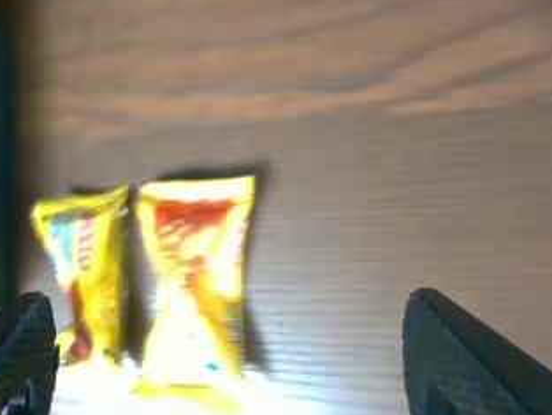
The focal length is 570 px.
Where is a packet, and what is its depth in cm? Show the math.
Pixel: (194, 213)
Edges: (181, 397), (196, 181)
Apparent span = √((196 - 181)² + (397 - 181)²) = 217 px
True span ≈ 11.1 cm
Depth = focal length · true span / apparent span = 570 · 11.1 / 217 = 29.2 cm
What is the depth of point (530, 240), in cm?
27.6
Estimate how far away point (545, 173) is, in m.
0.277
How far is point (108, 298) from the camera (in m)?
0.317
